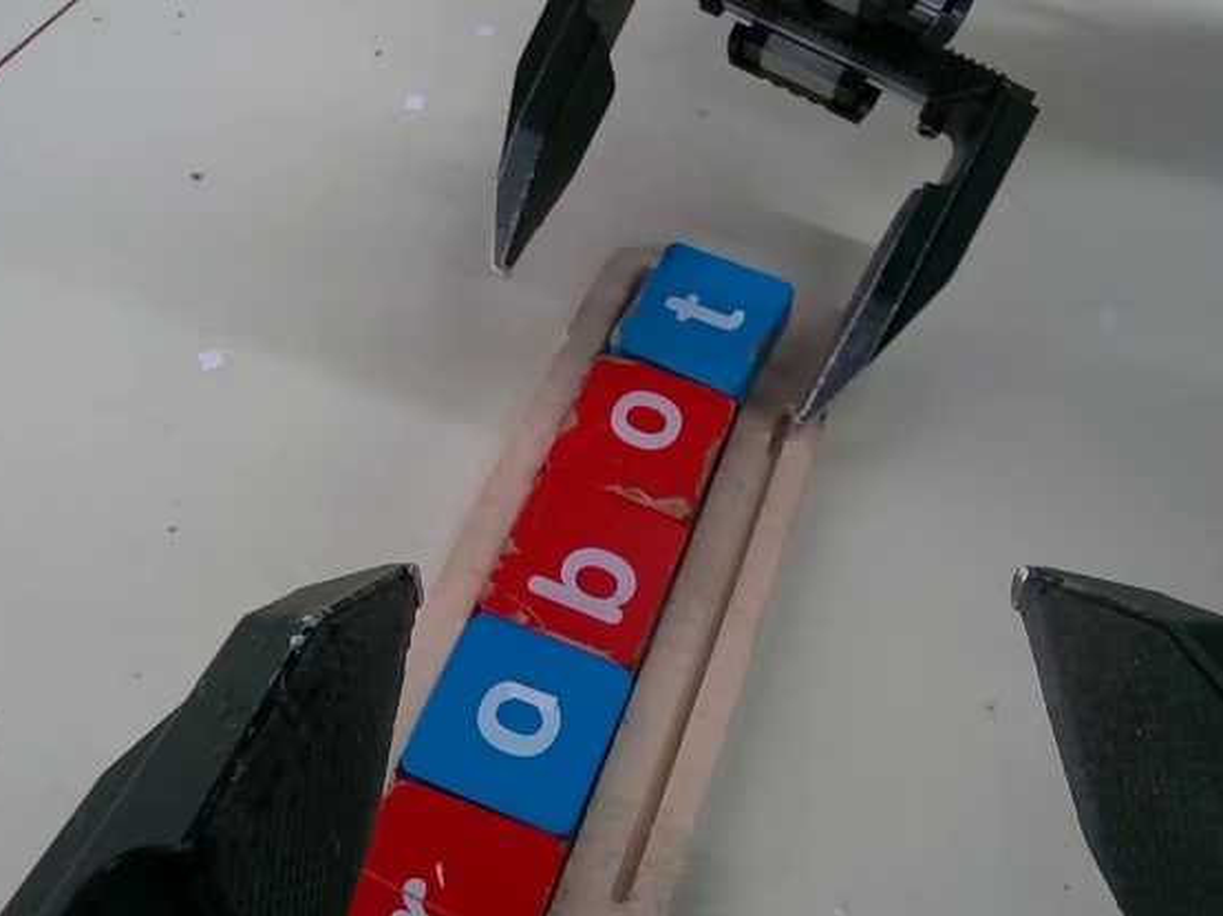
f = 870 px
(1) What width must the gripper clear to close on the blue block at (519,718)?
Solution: It measures about 3.1 cm.
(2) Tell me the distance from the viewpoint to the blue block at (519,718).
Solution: Depth: 15.1 cm.
